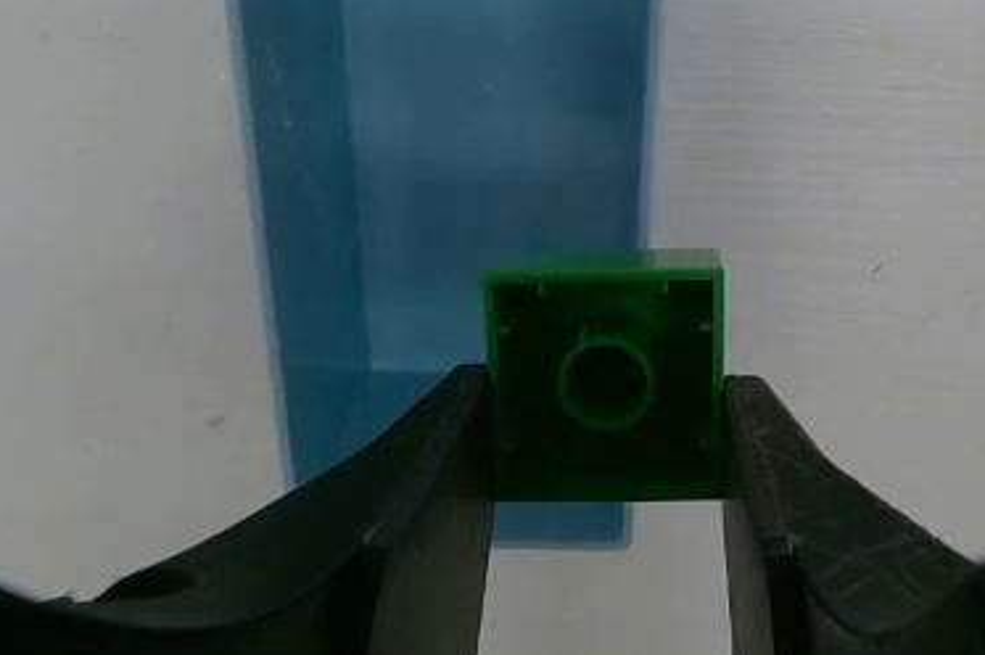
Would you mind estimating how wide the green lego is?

Approximately 31 mm.

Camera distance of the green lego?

Approximately 143 mm.

